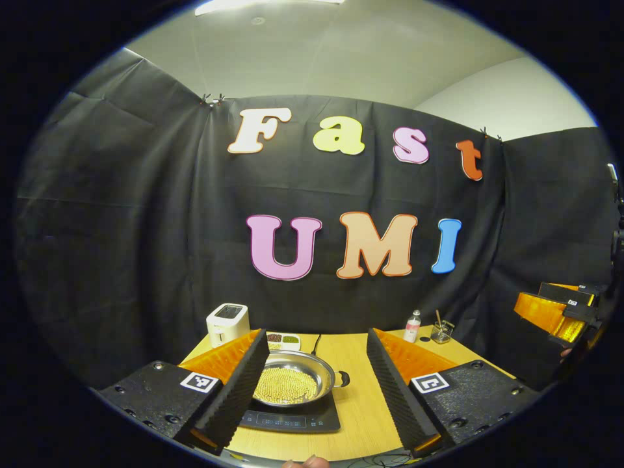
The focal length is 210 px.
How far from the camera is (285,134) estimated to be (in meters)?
0.869

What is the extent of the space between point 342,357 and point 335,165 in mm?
928

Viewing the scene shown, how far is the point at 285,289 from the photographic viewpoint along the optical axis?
2.896 feet

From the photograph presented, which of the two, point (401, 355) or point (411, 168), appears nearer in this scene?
point (401, 355)

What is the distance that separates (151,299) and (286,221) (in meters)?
0.716

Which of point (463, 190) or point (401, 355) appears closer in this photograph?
point (401, 355)

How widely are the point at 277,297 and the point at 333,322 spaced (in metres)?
0.297

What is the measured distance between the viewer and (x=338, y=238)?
2.862 feet

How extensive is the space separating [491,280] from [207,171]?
5.667 ft

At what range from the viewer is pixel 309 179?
2.853ft

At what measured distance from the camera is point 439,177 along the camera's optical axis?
2.844 ft

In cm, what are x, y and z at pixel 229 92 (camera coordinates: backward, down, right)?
(-110.7, -119.5, -62.1)

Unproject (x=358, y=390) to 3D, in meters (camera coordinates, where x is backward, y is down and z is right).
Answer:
(-0.480, 0.579, 0.147)

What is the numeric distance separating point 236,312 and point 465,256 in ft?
3.804

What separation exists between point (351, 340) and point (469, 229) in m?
0.897

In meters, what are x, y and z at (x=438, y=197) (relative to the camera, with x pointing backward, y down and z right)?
(-0.871, -0.205, 0.618)

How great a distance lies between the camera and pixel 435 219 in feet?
2.871

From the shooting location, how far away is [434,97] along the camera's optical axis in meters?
1.035

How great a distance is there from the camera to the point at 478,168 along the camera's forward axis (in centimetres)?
86.7

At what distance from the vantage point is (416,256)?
0.881 metres
